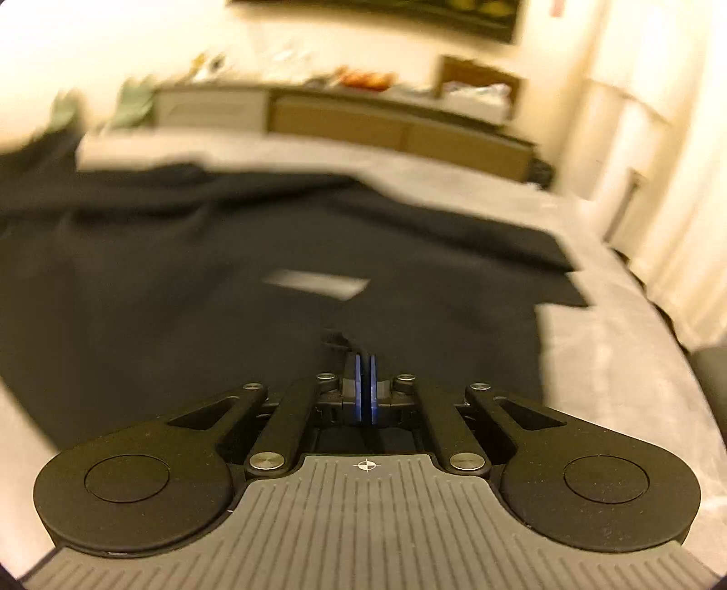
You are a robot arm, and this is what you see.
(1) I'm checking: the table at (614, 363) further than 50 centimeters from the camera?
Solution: no
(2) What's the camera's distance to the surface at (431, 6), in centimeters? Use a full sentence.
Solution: From the viewpoint of this photo, the surface at (431, 6) is 114.4 centimeters away.
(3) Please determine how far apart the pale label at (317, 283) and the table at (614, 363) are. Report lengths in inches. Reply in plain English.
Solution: Straight-line distance, the pale label at (317, 283) to the table at (614, 363): 10.8 inches.
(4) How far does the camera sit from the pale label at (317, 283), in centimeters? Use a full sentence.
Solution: In camera coordinates, the pale label at (317, 283) has a depth of 24.0 centimeters.
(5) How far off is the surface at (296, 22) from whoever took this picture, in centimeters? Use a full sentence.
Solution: From the lens, the surface at (296, 22) is about 128.7 centimeters away.
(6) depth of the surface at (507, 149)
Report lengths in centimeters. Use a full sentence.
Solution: The surface at (507, 149) sits 129.7 centimeters from the camera.
